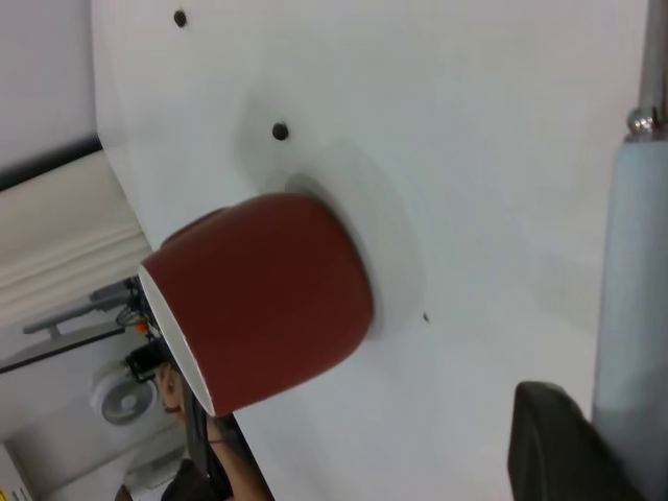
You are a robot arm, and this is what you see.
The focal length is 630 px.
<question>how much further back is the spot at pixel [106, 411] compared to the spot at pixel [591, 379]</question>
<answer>about 281.7 cm</answer>
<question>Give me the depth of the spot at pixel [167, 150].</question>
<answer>about 54.4 cm</answer>
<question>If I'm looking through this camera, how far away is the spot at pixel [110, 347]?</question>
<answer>about 297.0 cm</answer>
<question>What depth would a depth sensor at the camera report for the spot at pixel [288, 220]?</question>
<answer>about 29.1 cm</answer>
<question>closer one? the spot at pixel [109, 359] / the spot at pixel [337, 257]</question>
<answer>the spot at pixel [337, 257]</answer>
